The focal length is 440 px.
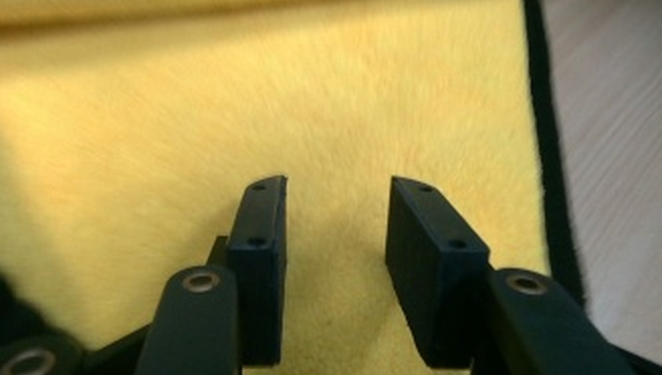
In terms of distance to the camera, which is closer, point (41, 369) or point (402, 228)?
point (41, 369)

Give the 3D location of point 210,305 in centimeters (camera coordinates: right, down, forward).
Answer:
(-1.7, 1.7, 6.2)

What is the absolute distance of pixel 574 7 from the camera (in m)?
0.204

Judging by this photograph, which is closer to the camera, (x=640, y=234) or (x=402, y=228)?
(x=402, y=228)

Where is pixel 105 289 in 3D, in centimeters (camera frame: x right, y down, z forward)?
(-5.2, 2.4, 9.7)

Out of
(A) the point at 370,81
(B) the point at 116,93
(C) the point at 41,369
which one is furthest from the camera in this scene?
(A) the point at 370,81

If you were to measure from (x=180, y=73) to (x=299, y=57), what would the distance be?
1.56 inches

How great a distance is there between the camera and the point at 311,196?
124mm

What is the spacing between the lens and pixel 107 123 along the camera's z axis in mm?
120

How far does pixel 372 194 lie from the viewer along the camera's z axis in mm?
124

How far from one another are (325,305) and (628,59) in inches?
6.89

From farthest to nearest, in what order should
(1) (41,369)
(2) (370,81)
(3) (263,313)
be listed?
(2) (370,81) → (3) (263,313) → (1) (41,369)

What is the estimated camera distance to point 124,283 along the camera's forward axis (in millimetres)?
99

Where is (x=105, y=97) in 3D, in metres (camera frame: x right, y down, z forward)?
(-0.066, -0.026, 0.123)

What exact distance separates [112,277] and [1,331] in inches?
0.96

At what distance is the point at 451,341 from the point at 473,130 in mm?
90

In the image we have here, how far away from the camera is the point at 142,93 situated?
12.7 cm

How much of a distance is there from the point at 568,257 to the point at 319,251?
80 millimetres

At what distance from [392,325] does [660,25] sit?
210mm

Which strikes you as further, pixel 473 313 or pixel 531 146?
pixel 531 146

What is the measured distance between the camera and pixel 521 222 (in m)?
0.141

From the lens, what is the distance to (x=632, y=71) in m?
0.193

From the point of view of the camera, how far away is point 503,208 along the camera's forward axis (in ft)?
0.464
